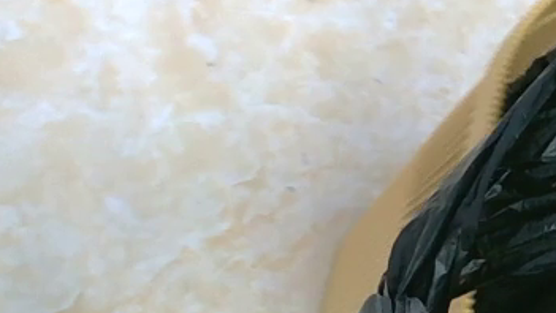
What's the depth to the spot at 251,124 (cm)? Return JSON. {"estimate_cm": 51.8}
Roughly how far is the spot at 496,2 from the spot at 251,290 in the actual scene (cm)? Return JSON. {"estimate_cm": 33.2}
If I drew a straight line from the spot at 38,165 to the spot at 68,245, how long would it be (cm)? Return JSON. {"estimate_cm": 5.8}
